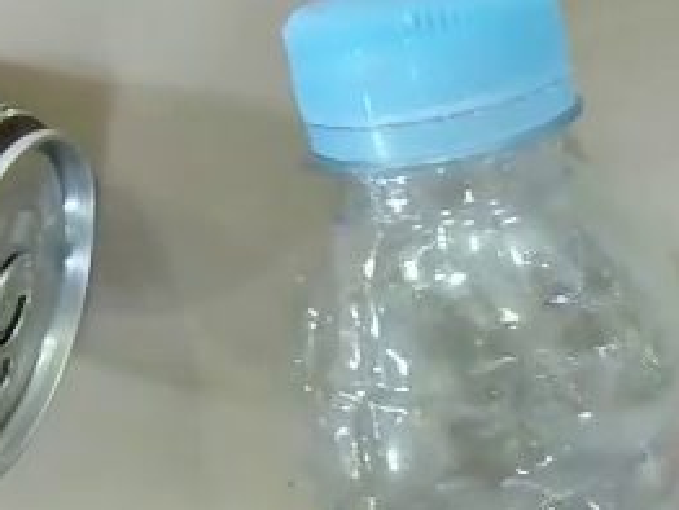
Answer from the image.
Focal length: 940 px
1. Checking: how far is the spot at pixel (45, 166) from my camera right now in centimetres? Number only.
12.7
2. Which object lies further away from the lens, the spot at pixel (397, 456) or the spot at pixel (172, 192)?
spot at pixel (172, 192)
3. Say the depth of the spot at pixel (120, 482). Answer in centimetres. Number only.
17.1
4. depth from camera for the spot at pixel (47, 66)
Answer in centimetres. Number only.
14.2
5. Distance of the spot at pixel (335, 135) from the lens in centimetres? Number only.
9.9
